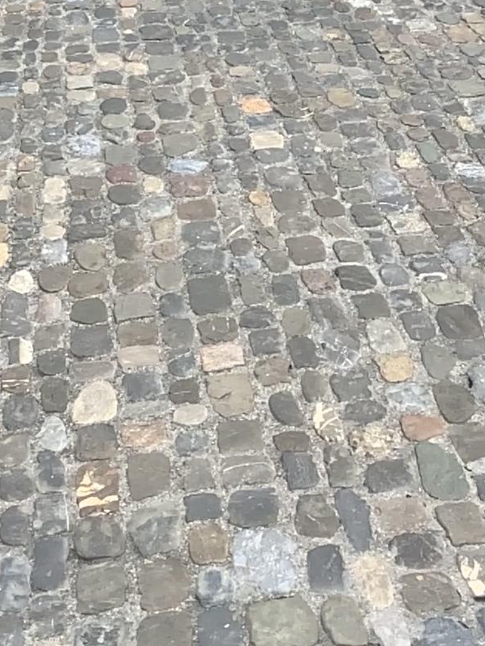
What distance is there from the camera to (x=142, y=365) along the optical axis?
2.71 metres

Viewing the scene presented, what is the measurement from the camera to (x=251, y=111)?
3.77 m

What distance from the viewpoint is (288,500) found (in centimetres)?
234

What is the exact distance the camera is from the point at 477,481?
235 centimetres

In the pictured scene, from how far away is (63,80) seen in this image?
4.00 meters

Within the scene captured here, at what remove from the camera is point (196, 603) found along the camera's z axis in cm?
215

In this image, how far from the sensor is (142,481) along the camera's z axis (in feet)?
7.88

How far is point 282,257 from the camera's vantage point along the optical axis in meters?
3.07

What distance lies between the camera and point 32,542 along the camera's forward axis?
2271mm
